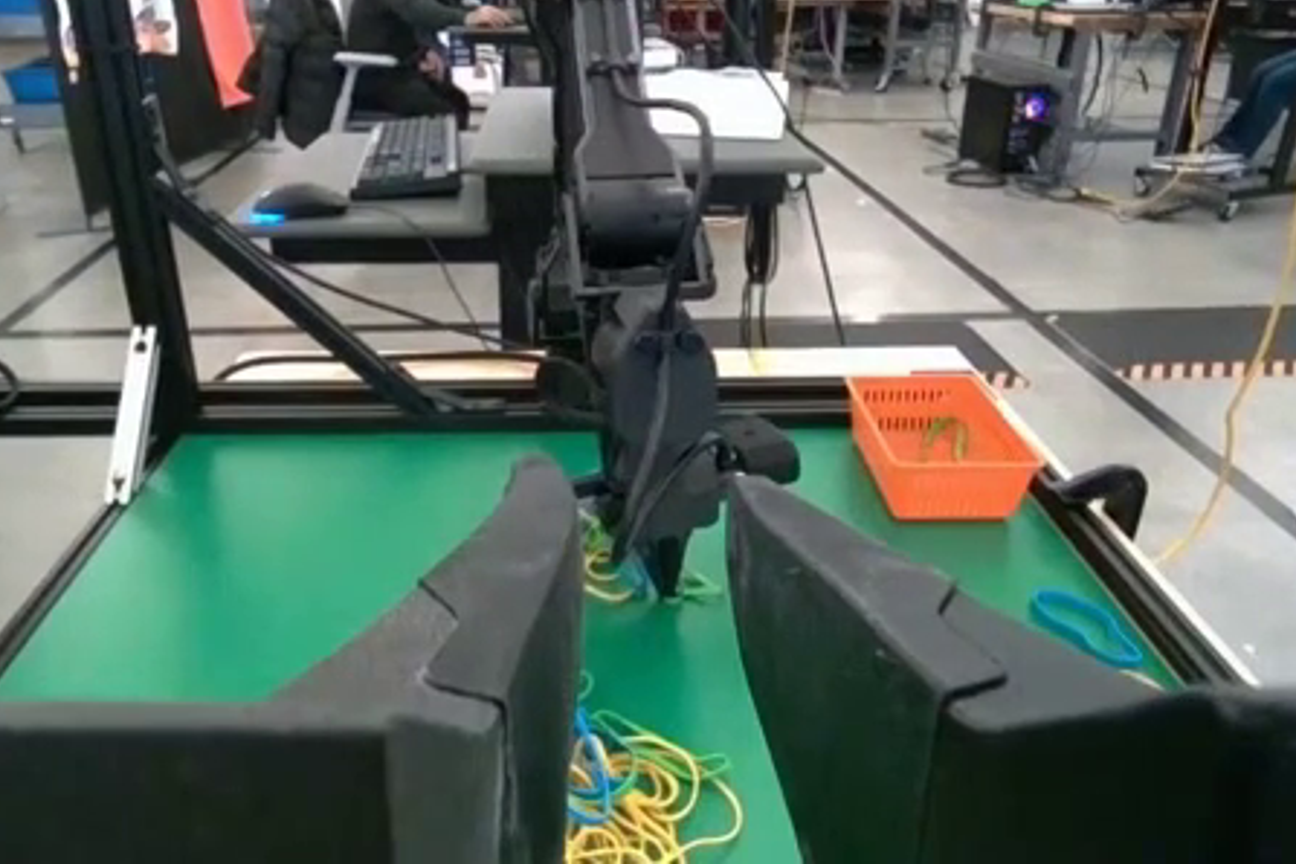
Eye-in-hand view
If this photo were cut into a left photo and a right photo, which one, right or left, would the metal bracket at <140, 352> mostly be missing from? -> right
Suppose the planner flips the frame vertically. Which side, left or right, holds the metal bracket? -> left
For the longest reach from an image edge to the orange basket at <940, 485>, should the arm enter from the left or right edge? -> left
